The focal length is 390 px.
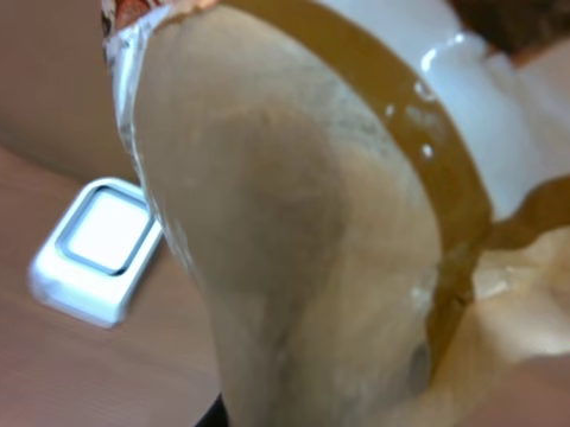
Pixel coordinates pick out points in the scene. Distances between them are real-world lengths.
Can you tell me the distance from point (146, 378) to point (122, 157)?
0.252 meters

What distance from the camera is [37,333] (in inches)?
15.43

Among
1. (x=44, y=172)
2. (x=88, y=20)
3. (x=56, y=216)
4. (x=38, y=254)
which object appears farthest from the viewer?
(x=44, y=172)

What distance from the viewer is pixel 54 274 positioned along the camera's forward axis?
1.236 feet

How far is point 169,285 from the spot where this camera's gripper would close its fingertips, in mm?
387

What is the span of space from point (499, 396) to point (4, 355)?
1.810ft

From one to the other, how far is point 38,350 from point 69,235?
4.59 inches

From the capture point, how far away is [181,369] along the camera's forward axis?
1.325 ft

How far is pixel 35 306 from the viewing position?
0.406 metres

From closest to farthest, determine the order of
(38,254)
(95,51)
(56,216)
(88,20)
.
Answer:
(88,20)
(95,51)
(38,254)
(56,216)

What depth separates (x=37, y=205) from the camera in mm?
471

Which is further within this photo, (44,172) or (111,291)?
(44,172)

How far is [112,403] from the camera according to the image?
0.372 meters

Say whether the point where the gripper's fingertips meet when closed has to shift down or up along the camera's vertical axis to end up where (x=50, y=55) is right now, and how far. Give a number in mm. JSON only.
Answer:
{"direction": "up", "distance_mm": 190}

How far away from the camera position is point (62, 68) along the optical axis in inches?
15.41

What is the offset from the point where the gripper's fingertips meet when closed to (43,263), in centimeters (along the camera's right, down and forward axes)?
(-24.0, 1.5, 29.0)

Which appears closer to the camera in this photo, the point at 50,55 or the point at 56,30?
the point at 56,30

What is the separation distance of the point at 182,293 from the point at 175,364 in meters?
0.079

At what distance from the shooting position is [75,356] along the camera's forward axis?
388 mm

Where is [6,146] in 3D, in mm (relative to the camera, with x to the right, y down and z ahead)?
(-360, -87, 507)

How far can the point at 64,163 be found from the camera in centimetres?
51.1

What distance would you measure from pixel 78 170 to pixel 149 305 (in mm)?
213

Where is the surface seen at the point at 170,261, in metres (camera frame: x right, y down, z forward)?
(-0.138, 0.058, 0.470)

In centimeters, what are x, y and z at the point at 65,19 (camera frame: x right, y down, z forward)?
(-19.4, -17.3, 34.6)

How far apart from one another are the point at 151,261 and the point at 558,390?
55.1 centimetres

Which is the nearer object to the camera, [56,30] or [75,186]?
[56,30]
